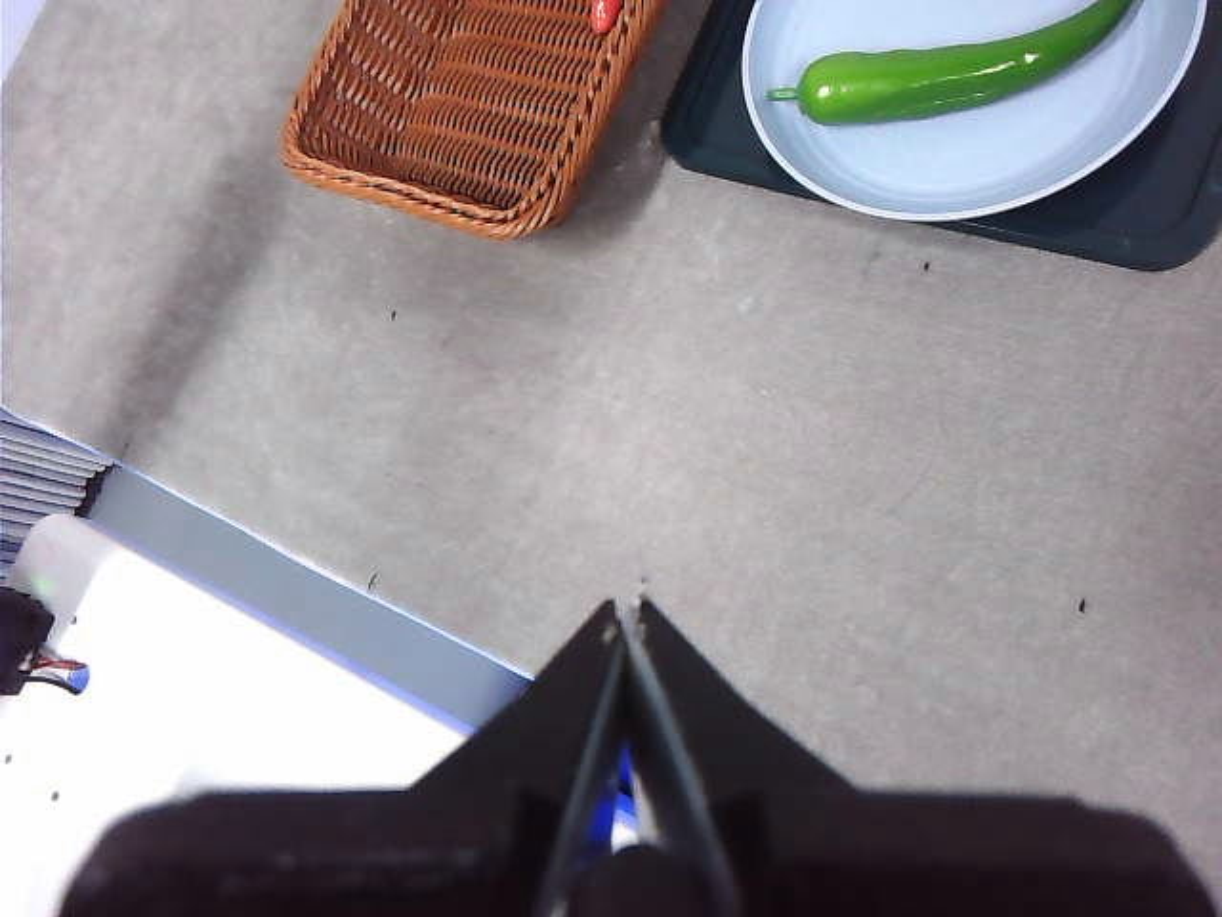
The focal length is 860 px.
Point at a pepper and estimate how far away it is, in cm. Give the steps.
Pixel: (946, 73)
Edges: (949, 45), (961, 109)
Apparent size = sqrt((961 - 949)^2 + (109 - 45)^2) = 65 px
Actual size: about 2.9 cm
Depth = focal length * actual size / apparent size = 860 * 2.9 / 65 = 38.4 cm
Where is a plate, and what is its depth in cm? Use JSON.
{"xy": [993, 161], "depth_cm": 40.2}
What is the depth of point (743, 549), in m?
0.407
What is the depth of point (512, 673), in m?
0.438
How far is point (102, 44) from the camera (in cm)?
69.2
